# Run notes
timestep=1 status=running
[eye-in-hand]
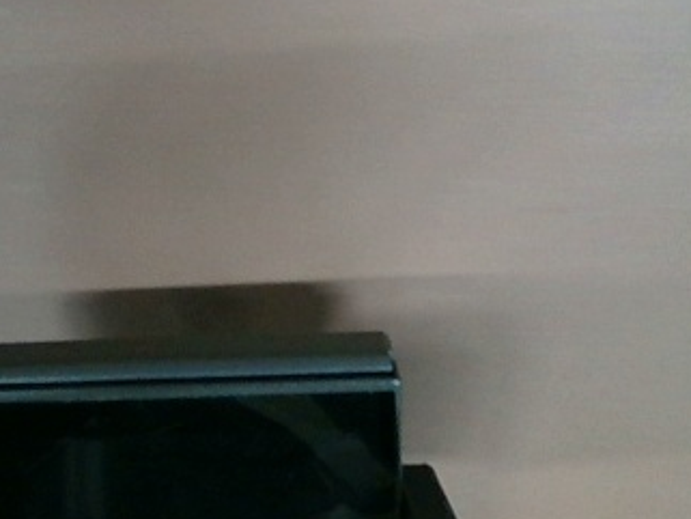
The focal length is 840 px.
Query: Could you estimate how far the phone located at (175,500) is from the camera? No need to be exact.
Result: 0.13 m.
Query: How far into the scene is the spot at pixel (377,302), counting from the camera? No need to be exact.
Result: 0.16 m.
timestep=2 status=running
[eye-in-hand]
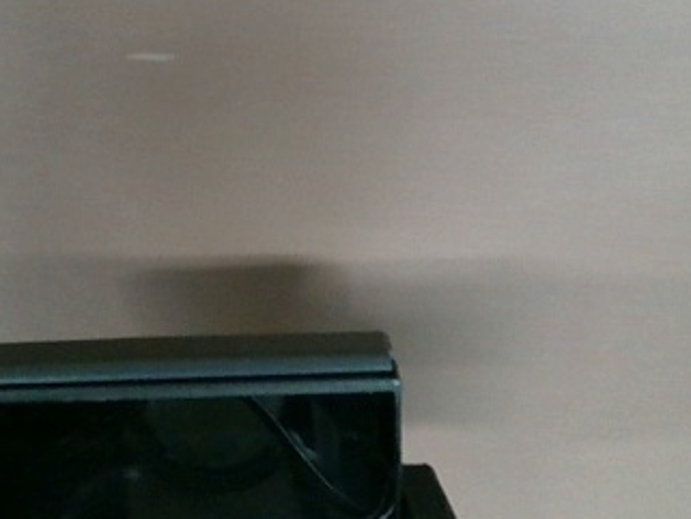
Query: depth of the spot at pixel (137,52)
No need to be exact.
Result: 0.15 m.
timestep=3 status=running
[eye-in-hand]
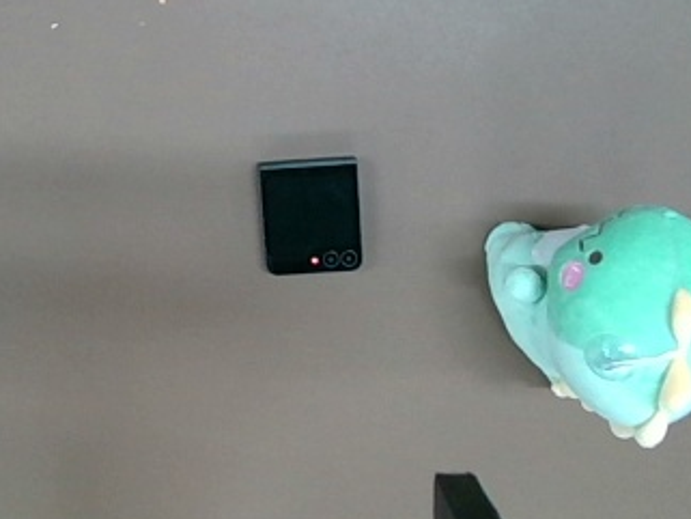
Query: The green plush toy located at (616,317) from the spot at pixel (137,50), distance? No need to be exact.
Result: 0.36 m.
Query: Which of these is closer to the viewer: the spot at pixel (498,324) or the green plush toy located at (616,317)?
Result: The green plush toy located at (616,317).
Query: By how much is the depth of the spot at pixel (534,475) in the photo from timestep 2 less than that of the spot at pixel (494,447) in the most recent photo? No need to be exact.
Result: 0.47 m.
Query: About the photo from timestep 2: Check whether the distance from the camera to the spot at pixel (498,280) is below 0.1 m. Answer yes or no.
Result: No.
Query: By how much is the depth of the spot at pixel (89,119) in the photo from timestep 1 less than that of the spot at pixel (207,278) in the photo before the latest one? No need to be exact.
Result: 0.03 m.
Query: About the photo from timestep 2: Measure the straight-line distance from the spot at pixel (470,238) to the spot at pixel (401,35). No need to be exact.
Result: 0.04 m.
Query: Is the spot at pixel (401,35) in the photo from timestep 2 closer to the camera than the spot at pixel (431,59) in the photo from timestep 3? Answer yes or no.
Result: Yes.
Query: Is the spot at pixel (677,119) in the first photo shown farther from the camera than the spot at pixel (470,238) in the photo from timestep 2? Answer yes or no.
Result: No.
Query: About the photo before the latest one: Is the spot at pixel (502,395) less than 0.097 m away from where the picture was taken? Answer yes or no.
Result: No.
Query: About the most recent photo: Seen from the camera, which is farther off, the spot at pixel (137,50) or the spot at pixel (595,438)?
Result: The spot at pixel (595,438).
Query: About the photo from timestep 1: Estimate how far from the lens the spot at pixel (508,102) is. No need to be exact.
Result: 0.14 m.
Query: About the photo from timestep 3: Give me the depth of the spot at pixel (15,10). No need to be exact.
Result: 0.57 m.
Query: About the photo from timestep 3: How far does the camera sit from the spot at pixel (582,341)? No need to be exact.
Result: 0.49 m.
